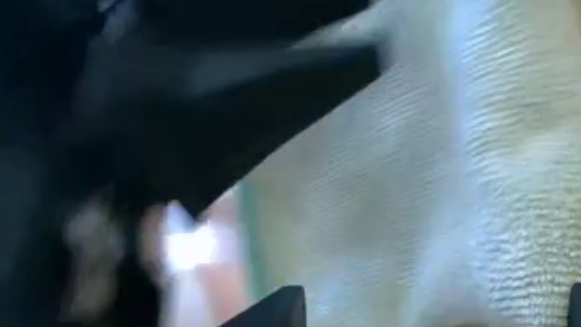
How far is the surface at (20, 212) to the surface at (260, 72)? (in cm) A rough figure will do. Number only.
7

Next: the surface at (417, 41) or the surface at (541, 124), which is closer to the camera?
surface at (541, 124)

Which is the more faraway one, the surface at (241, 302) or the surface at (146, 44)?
surface at (241, 302)

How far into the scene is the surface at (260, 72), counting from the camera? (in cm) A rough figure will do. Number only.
15

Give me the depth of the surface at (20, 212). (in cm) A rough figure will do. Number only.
14

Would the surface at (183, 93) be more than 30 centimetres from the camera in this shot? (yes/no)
No

